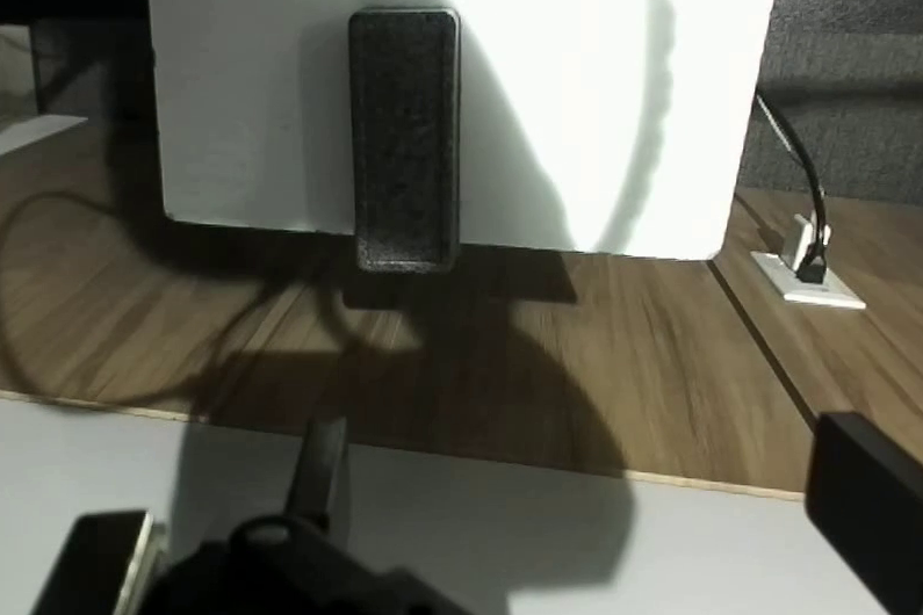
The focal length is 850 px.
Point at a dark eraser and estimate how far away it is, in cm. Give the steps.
Position in the image: (403, 41)
Edge pixels: (404, 9), (404, 270)
Apparent size = 270 - 9 = 261 px
Physical size ≈ 12.7 cm
Depth = focal length × physical size / apparent size = 850 × 12.7 / 261 = 41.4 cm
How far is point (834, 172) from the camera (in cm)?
134.3
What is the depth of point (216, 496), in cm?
50.5
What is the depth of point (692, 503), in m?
0.547
